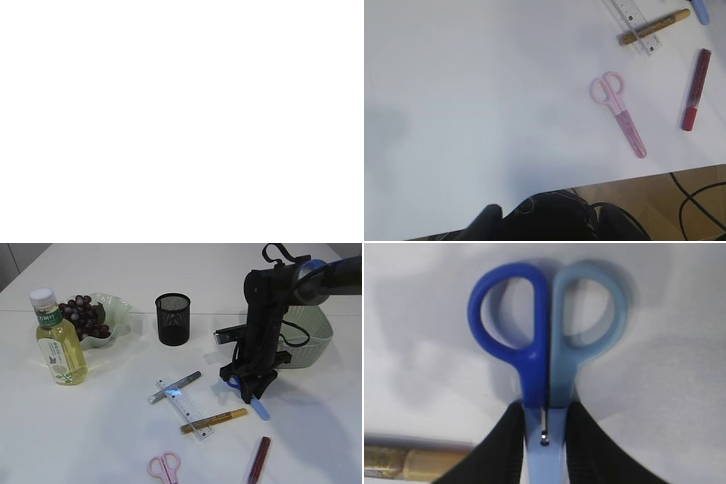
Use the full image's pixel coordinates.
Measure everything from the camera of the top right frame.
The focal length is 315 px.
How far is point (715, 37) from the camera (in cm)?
49.0
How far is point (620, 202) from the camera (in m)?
1.345
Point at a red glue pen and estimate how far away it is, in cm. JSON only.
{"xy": [696, 88], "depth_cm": 46.3}
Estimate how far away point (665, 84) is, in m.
0.451
